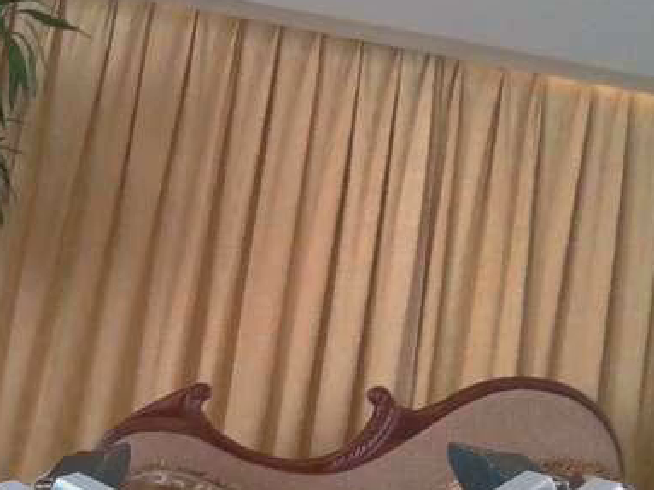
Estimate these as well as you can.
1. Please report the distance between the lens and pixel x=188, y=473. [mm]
About 1741 mm.
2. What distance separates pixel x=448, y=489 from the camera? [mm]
1873 mm.
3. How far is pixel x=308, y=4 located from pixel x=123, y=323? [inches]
approx 54.2 in
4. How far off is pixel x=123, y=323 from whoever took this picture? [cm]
Estimated at 251.8 cm.
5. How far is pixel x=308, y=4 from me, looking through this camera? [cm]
254.3 cm, roughly.
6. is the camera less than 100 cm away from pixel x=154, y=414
no
